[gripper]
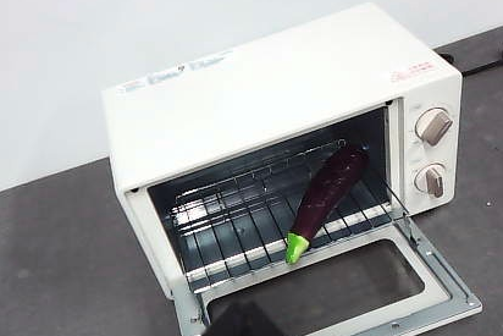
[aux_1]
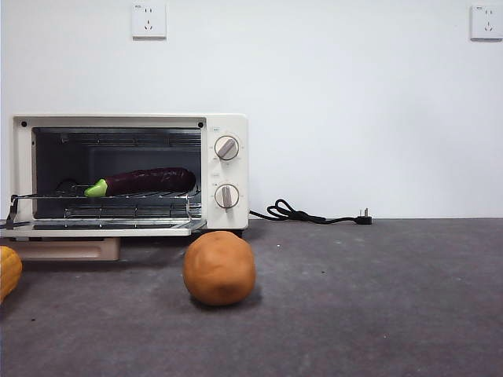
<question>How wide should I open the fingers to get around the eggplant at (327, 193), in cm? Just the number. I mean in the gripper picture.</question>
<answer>3.6</answer>
